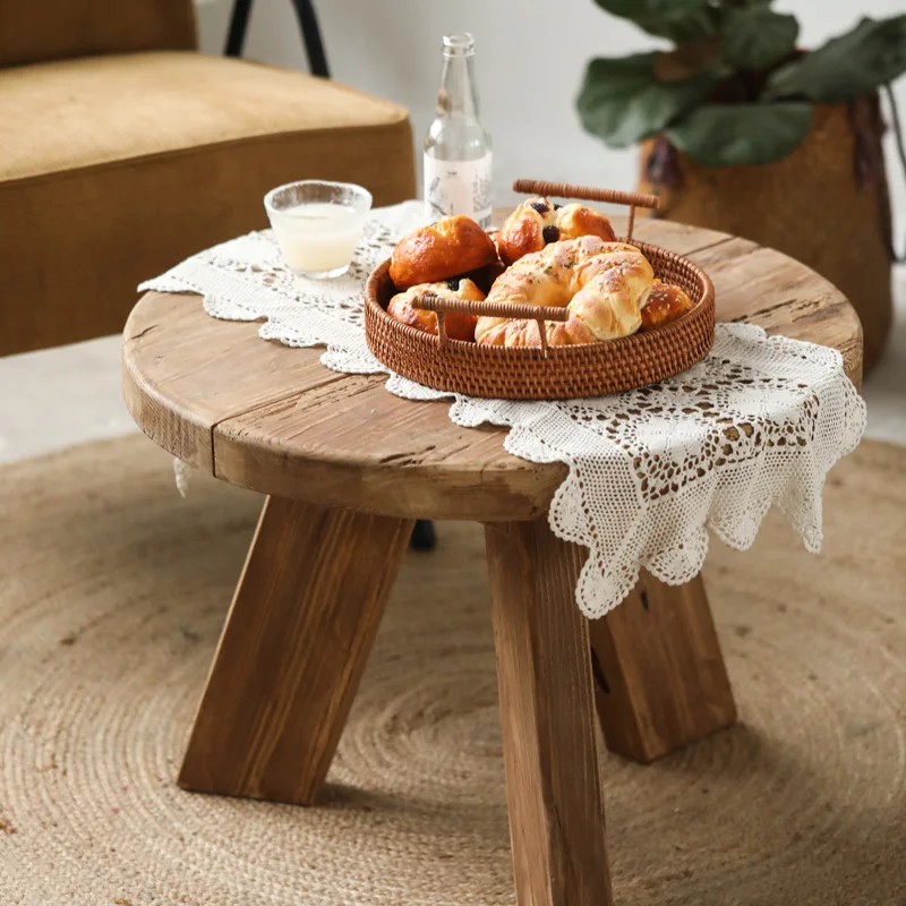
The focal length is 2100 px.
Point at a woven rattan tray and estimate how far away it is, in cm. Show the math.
Position in the image: (548, 360)
Edge pixels: (372, 350), (711, 316)
Span in the image = sqrt((711 - 372)**2 + (350 - 316)**2) = 341 px
Physical span ~ 27.5 cm
Distance = focal length * physical span / span in the image = 2100 * 27.5 / 341 = 169.4 cm
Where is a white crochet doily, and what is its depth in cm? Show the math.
Position in the image: (604, 439)
Edge pixels: (162, 275), (819, 496)
Span in the image = sqrt((819 - 162)**2 + (496 - 275)**2) = 693 px
Physical span ~ 54.9 cm
Distance = focal length * physical span / span in the image = 2100 * 54.9 / 693 = 166.4 cm
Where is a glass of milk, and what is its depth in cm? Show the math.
Position in the image: (317, 224)
Edge pixels: (315, 179), (321, 279)
Span in the image = sqrt((321 - 315)**2 + (279 - 179)**2) = 100 px
Physical span ~ 9.4 cm
Distance = focal length * physical span / span in the image = 2100 * 9.4 / 100 = 197.4 cm
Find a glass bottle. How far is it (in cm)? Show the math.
Position in the image: (458, 140)
Edge pixels: (458, 36), (458, 213)
Span in the image = 213 - 36 = 177 px
Physical span ~ 16.6 cm
Distance = focal length * physical span / span in the image = 2100 * 16.6 / 177 = 196.9 cm
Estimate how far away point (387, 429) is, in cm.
165.5
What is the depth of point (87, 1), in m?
2.707
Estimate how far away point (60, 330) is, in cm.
233.4
